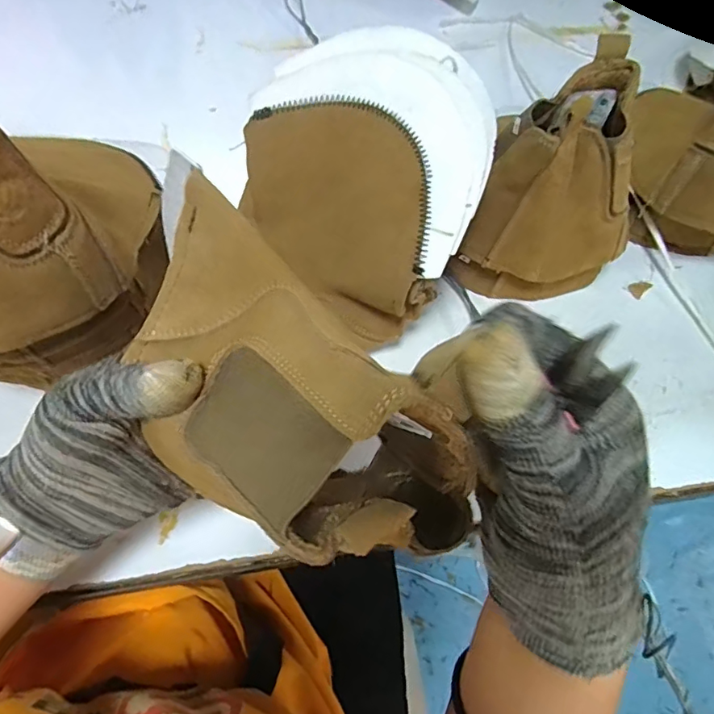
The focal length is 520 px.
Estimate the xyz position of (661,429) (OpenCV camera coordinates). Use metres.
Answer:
(0.250, 0.060, 0.425)

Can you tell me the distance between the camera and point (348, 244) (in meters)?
0.368

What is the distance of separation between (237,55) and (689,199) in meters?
0.527

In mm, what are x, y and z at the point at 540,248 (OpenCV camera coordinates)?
(145, -86, 408)

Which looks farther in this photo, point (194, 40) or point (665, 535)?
point (665, 535)

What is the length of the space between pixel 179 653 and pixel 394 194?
389mm

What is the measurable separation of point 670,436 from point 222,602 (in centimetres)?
39.6

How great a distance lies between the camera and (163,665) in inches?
15.77

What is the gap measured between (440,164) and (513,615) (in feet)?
0.897

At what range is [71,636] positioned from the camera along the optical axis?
1.477 feet

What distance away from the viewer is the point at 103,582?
35.2 cm

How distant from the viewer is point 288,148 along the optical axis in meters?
0.378

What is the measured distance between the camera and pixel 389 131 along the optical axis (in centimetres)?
36.1

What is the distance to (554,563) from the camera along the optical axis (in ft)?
0.555

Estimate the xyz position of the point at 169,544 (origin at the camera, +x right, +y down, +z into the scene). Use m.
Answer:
(-0.133, 0.133, 0.365)

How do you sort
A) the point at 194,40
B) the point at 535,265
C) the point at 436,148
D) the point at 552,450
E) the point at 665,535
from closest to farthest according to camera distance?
the point at 552,450 < the point at 436,148 < the point at 535,265 < the point at 194,40 < the point at 665,535

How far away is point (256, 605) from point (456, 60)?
512 mm

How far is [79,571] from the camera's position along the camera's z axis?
0.354 metres

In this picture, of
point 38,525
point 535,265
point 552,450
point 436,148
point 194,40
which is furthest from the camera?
point 194,40

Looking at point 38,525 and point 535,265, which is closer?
point 38,525

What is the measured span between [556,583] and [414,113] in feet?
1.000

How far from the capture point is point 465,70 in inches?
15.43

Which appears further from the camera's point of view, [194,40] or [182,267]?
[194,40]
